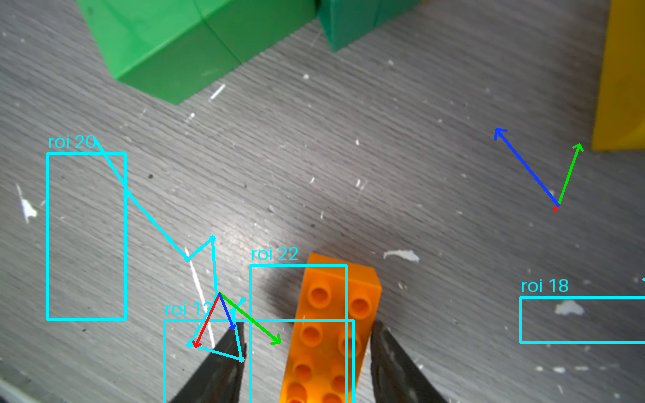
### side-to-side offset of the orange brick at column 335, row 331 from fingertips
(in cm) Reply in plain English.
Maybe 0.8 cm right.

